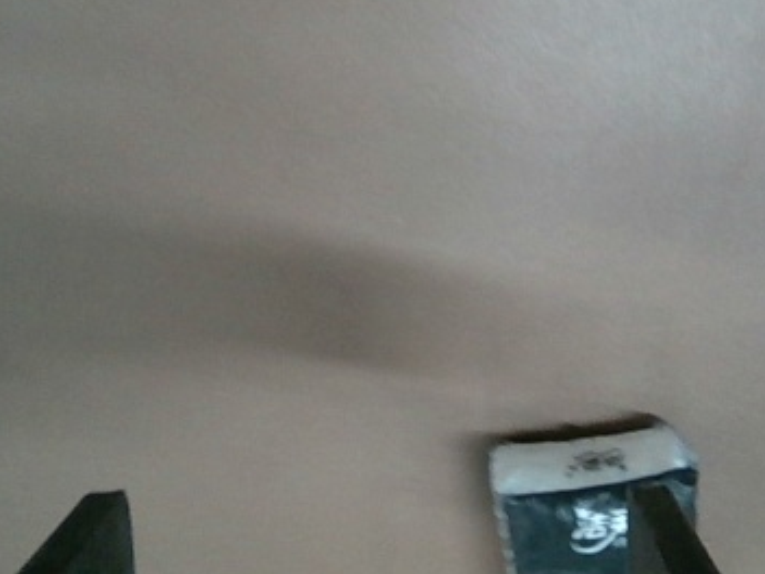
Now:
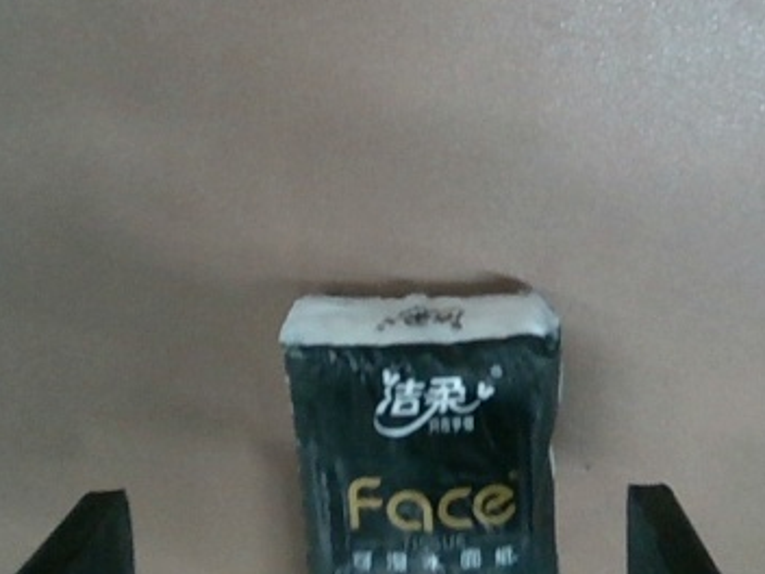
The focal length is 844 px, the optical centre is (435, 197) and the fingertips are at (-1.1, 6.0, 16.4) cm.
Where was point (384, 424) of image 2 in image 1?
[580, 545]
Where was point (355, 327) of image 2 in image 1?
[549, 475]
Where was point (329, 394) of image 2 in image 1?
[537, 527]
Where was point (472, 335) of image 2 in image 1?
[635, 475]
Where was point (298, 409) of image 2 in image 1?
[515, 537]
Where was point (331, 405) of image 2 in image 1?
[540, 534]
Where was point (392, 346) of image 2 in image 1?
[580, 490]
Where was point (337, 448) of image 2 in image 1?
[547, 564]
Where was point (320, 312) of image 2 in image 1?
[519, 463]
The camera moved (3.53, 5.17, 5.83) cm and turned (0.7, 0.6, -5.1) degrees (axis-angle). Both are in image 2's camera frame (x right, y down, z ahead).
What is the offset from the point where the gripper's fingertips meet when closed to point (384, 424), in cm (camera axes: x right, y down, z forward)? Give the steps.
Same point in image 1: (580, 545)
Lens distortion: small
With the camera's turn undone = (580, 545) rotated by (-0.7, -0.6, 5.1) degrees = (540, 568)
Disparity in x = 540 - 384 = 156 px
Pixels from centre = 540 - 435 = 105 px
Depth = (focal length × move right - pixels from centre × move ahead) / disparity = (844 × 3.53 - 105 × 5.83) / 156 = (2979.32 - 612.15) / 156 = 2367.17 / 156 = 15.2 cm
Right of the camera = (x - centre x) × depth / focal length = (384 - 435) × 15.2 / 844 = -0.9 cm
Down from the camera = (y - centre y) × depth / focal length = (424 - 197) × 15.2 / 844 = 4.1 cm
From the fingertips = (right, down, depth) - fingertips = (-0.9, 4.1, 15.2) - (-1.1, 6.0, 16.4) = (0.2, -1.9, -1.2) cm
Between the fingers? no
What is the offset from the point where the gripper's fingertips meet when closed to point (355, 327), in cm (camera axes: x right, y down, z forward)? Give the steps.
Same point in image 1: (549, 475)
Lens distortion: small
With the camera's turn undone = (549, 475) rotated by (-0.7, -0.6, 5.1) degrees = (515, 495)
Disparity in y = 495 - 327 = 168 px
Pixels from centre = 495 - 197 = 298 px
Depth = (focal length × move down - pixels from centre × move ahead) / disparity = (844 × 5.17 - 298 × 5.83) / 168 = (4363.48 - 1737.34) / 168 = 2626.14 / 168 = 15.6 cm
Right of the camera = (x - centre x) × depth / focal length = (355 - 435) × 15.6 / 844 = -1.5 cm
Down from the camera = (y - centre y) × depth / focal length = (327 - 197) × 15.6 / 844 = 2.4 cm
From the fingertips = (right, down, depth) - fingertips = (-1.5, 2.4, 15.6) - (-1.1, 6.0, 16.4) = (-0.4, -3.6, -0.8) cm
Between the fingers? no
